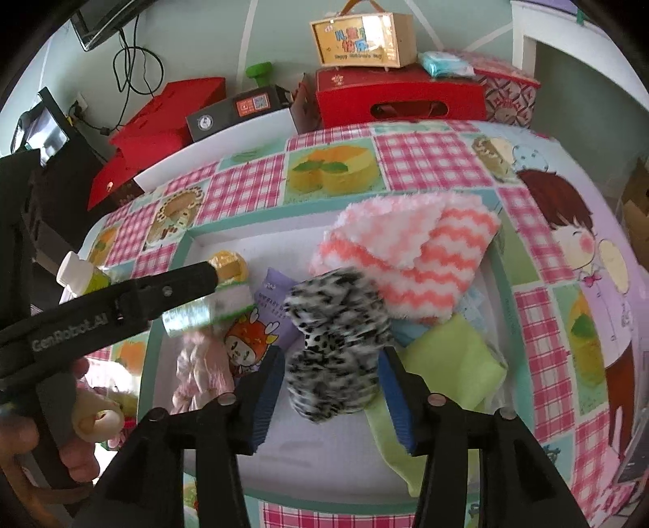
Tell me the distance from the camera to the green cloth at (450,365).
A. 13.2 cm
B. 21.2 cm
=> A
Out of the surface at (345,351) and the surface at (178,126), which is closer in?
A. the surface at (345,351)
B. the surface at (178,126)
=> A
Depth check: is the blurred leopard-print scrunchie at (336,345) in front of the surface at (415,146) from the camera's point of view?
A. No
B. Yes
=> B
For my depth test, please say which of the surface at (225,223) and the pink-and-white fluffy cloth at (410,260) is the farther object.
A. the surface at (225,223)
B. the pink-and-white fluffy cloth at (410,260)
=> A
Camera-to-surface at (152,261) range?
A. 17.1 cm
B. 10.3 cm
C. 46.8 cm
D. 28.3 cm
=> D
